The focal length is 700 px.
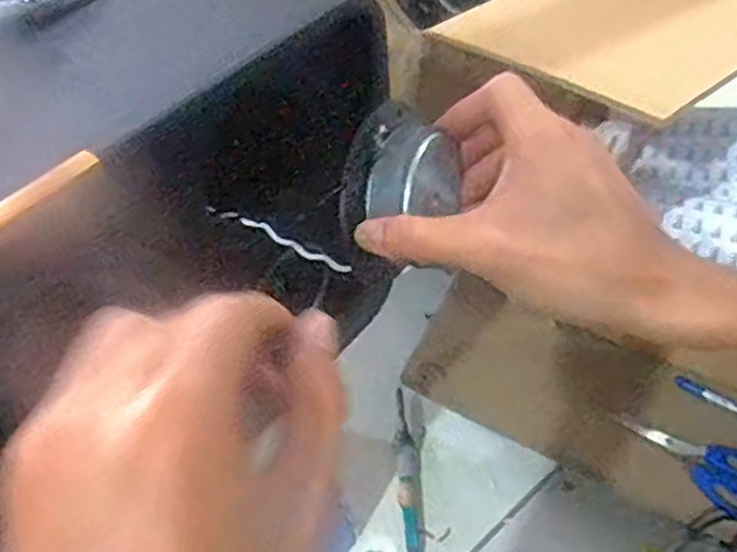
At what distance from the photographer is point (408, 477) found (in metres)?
0.777

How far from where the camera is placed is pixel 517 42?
810mm

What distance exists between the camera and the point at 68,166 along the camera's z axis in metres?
0.255

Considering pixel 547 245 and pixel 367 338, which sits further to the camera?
pixel 367 338

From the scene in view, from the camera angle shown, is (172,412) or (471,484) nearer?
(172,412)

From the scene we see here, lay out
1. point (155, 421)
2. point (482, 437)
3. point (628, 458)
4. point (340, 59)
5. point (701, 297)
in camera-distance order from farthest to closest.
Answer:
point (482, 437)
point (628, 458)
point (340, 59)
point (701, 297)
point (155, 421)

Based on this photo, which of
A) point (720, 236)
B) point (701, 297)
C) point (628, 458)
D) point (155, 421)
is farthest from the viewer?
point (628, 458)

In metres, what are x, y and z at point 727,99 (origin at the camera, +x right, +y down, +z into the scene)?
(0.420, -0.211, 0.869)

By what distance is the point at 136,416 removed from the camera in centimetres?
15.3

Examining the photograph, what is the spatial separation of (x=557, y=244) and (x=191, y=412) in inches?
7.35

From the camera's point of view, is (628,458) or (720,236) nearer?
(720,236)

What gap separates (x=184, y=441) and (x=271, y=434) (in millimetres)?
26

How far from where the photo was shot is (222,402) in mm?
166

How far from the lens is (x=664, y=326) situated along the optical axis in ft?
0.964

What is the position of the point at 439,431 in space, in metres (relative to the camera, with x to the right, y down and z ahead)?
(0.077, 0.174, 0.824)

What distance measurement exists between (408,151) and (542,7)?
53.5 cm

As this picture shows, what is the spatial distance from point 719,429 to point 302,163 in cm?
54.8

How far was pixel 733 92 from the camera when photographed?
33.97 inches

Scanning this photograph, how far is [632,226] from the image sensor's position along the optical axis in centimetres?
30.2

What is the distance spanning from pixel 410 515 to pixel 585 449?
0.187 metres

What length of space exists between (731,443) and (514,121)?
54.3 cm

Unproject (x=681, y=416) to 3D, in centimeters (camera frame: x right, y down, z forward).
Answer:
(29.8, 13.4, 73.2)

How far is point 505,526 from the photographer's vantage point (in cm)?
76.0
